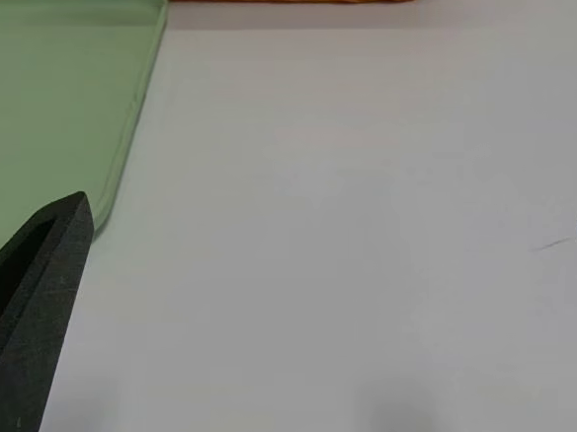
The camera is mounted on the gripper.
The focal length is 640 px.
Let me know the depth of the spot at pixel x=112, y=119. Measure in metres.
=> approximately 0.337 m
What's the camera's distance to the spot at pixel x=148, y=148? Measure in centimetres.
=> approximately 32.2 cm
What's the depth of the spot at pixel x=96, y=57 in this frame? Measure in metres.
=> approximately 0.389 m
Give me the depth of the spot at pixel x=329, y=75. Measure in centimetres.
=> approximately 37.7 cm
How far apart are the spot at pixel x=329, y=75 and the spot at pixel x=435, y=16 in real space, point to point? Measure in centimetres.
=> approximately 11.0 cm
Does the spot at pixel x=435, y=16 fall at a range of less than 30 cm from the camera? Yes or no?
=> no
